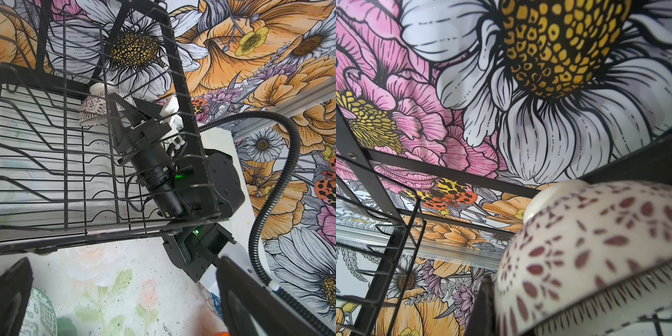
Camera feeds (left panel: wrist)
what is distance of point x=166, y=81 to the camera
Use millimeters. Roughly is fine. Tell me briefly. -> Roughly 493 mm.
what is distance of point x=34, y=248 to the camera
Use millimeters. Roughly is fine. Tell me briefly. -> Roughly 96 mm.
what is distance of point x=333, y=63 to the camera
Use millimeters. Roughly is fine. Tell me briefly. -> Roughly 585 mm.
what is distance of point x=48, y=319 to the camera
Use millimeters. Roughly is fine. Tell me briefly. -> Roughly 230 mm.
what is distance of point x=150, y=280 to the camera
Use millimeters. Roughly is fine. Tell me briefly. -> Roughly 394 mm.
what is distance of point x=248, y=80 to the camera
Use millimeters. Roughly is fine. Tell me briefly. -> Roughly 571 mm.
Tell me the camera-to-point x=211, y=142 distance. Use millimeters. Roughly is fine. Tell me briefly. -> Depth: 695 mm.
